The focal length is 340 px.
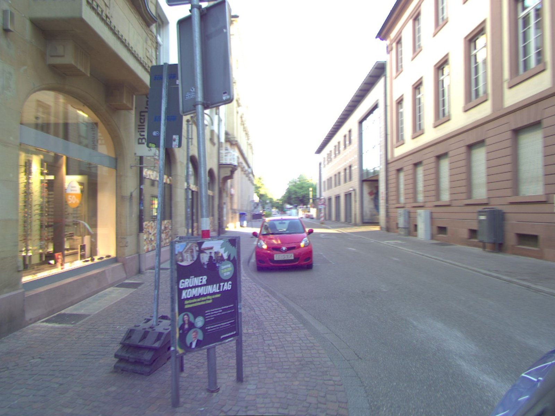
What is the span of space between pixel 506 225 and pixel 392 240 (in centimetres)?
611

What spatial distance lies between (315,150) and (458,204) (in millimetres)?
46430

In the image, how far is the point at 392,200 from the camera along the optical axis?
23818 mm

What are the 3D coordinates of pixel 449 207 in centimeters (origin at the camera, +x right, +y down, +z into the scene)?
(785, -2, 1636)

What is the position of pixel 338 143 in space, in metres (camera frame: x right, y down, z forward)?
(7.47, -7.72, 43.02)

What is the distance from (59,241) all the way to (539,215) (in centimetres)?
1312

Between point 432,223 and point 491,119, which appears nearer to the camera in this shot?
point 491,119

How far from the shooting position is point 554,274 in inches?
334

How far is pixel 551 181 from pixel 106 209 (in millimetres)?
12150

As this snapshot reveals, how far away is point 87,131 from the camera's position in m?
7.58

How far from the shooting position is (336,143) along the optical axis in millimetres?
44648

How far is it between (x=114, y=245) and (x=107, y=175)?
4.97ft

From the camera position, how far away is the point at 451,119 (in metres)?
16.1

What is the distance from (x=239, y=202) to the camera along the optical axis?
33.0 metres

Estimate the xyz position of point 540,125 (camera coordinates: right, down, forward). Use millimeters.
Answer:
(8089, -2448, 11119)

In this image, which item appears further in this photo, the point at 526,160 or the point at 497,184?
the point at 497,184

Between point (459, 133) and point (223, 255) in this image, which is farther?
point (459, 133)

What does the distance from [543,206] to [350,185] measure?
84.8ft

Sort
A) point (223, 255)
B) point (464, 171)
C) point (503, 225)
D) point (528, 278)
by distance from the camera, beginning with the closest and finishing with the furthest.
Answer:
point (528, 278), point (223, 255), point (503, 225), point (464, 171)

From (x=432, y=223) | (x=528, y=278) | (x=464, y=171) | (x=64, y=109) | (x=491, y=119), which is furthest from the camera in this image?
(x=432, y=223)

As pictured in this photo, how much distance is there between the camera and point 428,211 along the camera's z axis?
58.5 ft

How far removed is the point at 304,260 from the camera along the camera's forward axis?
9188mm

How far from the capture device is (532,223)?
1120 cm
